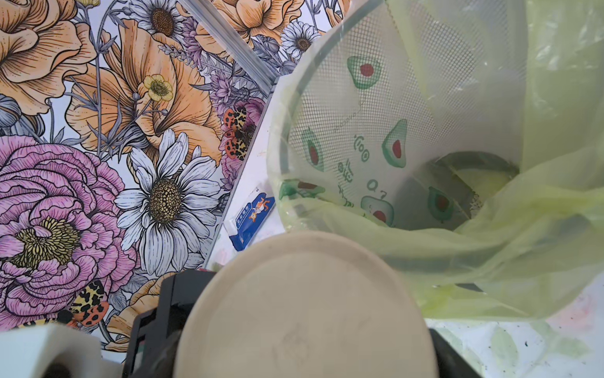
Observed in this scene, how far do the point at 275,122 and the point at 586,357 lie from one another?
15.08 inches

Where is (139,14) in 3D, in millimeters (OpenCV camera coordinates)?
(-349, -349, 565)

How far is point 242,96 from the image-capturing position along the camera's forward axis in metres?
0.78

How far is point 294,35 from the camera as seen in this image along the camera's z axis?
0.65 metres

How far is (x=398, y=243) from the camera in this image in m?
0.14

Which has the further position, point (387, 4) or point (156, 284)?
point (156, 284)

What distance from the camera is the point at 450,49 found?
252mm

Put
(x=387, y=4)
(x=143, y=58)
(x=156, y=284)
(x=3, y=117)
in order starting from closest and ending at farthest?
1. (x=387, y=4)
2. (x=3, y=117)
3. (x=143, y=58)
4. (x=156, y=284)

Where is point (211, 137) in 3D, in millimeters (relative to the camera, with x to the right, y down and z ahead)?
(-244, -128, 703)

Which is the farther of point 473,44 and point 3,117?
point 3,117

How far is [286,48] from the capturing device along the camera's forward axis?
701 millimetres

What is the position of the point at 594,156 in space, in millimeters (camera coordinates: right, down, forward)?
(129, -13, 115)

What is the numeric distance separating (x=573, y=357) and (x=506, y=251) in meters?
0.29

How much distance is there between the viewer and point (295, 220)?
18.4 cm

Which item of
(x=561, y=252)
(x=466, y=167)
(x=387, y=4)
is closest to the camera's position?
(x=561, y=252)

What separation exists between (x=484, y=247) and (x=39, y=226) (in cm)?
66.9

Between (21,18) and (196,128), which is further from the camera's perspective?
(196,128)

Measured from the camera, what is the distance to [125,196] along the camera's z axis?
0.57m

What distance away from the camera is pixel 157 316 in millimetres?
145

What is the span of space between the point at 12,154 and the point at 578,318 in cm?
82.2

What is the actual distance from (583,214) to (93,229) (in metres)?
0.69

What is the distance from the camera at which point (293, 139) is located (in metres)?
0.24

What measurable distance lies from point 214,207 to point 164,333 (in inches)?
24.16
